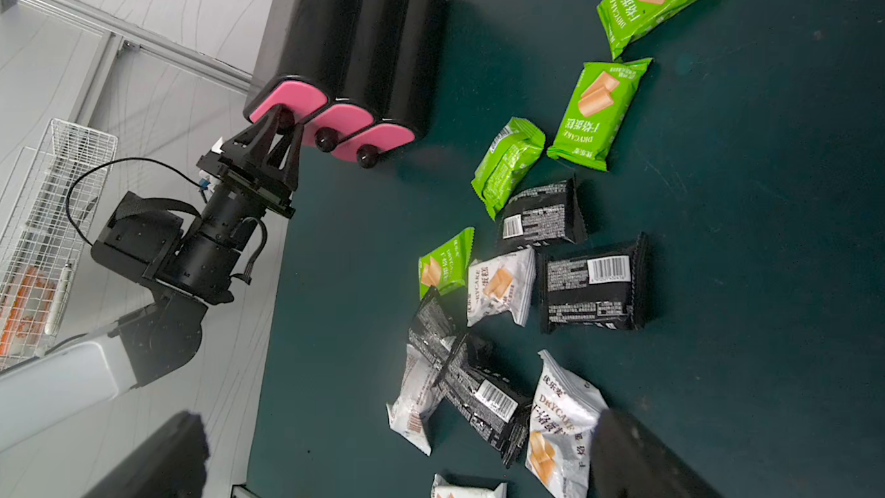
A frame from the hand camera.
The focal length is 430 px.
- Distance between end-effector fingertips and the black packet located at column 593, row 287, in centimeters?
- 22.9 cm
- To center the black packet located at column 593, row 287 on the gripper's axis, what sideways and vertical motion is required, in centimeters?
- right: 13.1 cm, then down: 8.7 cm
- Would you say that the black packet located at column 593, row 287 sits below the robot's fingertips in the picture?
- no
